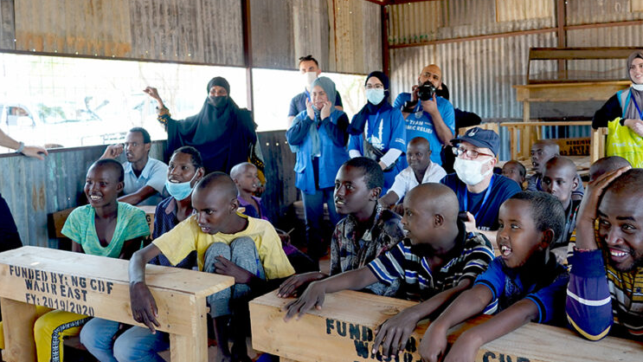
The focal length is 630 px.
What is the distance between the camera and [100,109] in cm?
583

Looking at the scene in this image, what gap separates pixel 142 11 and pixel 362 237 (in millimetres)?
4258

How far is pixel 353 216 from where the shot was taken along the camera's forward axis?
2.89 metres

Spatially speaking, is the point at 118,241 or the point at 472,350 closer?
the point at 472,350

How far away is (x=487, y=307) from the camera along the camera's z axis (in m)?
2.04

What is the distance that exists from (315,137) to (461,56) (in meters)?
6.10

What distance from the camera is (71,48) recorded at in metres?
5.39

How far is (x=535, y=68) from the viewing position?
10554 millimetres

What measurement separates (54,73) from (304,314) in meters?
4.15

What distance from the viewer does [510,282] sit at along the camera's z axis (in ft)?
6.79

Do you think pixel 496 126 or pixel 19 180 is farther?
pixel 496 126

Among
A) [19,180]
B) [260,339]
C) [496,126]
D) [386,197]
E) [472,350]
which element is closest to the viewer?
[472,350]

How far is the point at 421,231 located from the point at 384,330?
53 centimetres

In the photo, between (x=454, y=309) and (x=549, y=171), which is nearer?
(x=454, y=309)

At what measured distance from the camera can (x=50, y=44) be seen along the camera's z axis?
205 inches

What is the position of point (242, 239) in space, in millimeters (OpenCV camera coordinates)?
(-342, 254, 2767)

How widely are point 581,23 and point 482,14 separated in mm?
1623

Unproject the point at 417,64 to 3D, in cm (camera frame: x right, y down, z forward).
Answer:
(174, -210, 1138)

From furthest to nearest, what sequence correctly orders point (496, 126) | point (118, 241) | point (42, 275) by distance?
1. point (496, 126)
2. point (118, 241)
3. point (42, 275)

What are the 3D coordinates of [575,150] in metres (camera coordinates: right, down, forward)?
(3.73, -0.45, 9.23)

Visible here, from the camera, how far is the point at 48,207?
16.9 feet

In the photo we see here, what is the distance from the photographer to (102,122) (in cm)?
585

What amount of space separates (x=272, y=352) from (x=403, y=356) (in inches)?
20.7
